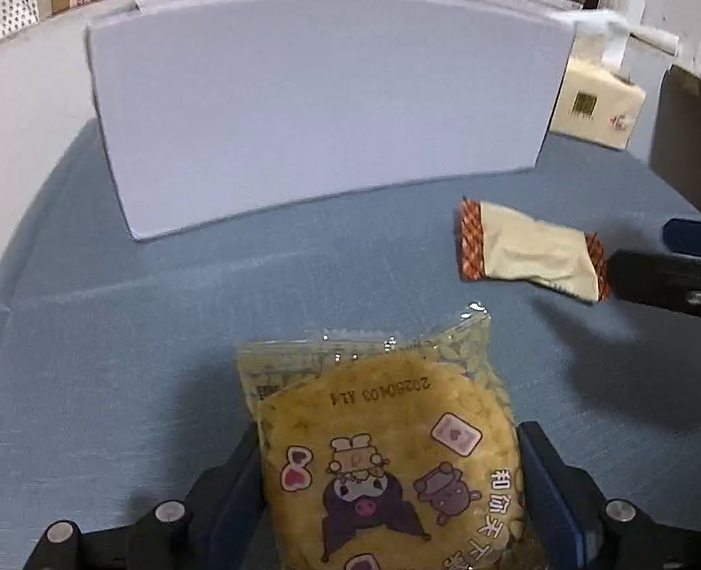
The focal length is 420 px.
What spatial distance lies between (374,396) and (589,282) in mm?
137

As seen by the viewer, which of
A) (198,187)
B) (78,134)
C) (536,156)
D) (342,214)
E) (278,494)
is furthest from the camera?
(78,134)

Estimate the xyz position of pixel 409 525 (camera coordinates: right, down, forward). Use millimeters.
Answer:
(13, 59, 89)

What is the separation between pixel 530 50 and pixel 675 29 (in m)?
0.65

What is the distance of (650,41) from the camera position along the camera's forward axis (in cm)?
51.1

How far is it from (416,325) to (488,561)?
10.5 cm

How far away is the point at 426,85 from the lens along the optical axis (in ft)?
0.69

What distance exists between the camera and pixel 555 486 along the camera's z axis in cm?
7.9

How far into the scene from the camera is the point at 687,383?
15.3cm

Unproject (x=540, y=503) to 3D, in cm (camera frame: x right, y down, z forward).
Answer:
(4.6, 5.3, 8.4)

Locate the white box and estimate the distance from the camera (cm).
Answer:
(324,116), 20.4 cm

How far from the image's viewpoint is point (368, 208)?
0.23 metres

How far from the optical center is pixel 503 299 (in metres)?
0.19

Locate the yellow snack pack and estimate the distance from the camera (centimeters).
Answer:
(391,486), 9.6 centimeters

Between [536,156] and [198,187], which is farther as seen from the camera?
[536,156]

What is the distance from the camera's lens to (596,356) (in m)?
0.17

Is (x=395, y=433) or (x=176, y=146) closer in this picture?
(x=395, y=433)

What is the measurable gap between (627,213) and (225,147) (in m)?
0.28

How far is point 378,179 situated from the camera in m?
0.25
